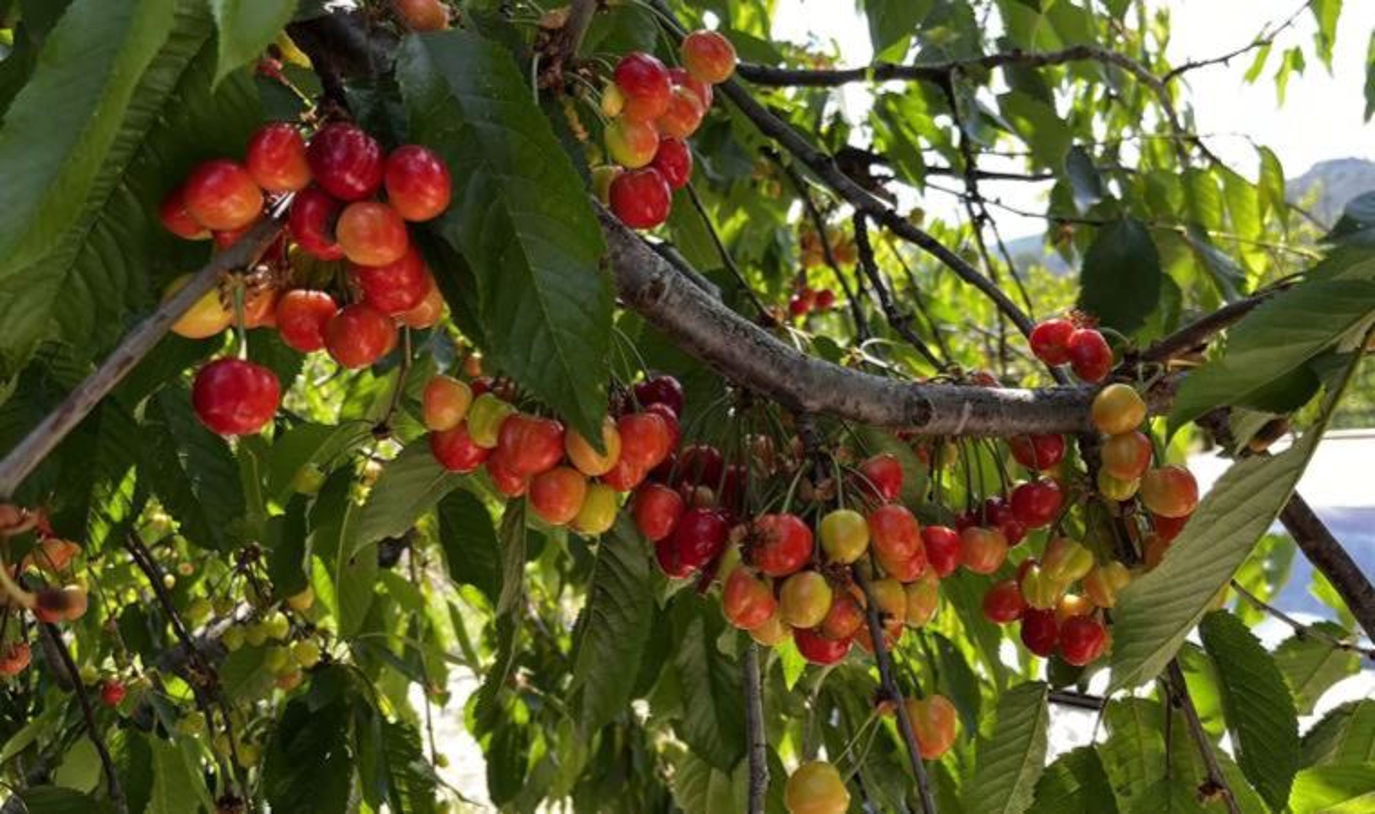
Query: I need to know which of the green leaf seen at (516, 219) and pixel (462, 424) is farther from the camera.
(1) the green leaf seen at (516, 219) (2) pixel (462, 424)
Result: 2
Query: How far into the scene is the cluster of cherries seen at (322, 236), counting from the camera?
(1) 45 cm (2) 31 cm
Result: 1
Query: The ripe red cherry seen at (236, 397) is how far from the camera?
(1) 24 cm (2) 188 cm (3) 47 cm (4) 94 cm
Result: 3
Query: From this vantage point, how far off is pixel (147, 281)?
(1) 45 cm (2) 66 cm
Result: 1
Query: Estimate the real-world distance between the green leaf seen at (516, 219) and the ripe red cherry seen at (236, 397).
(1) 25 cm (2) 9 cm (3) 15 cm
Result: 2
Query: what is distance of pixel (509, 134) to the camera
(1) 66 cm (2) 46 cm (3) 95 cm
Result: 2
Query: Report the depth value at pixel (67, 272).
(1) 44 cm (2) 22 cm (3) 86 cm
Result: 1
